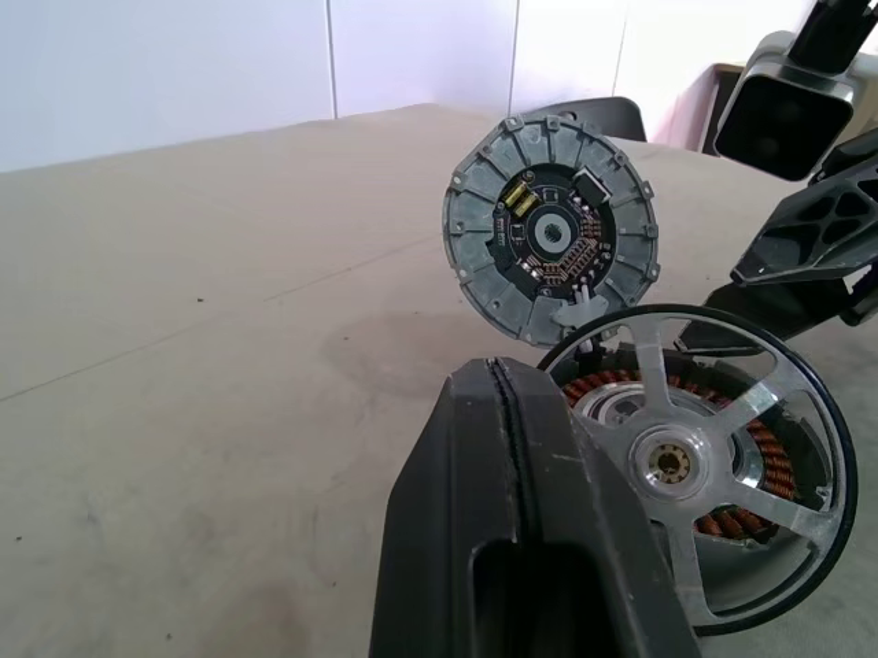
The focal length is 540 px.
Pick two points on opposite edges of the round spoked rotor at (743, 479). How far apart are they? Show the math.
Actual size ≈ 7.4 cm
Endpoints: (643, 308), (810, 593)
Size in pixels = √((810 − 643)² + (593 − 308)²) = 330 px
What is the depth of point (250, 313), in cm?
27.6
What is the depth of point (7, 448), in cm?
19.2
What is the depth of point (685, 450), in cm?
11.6
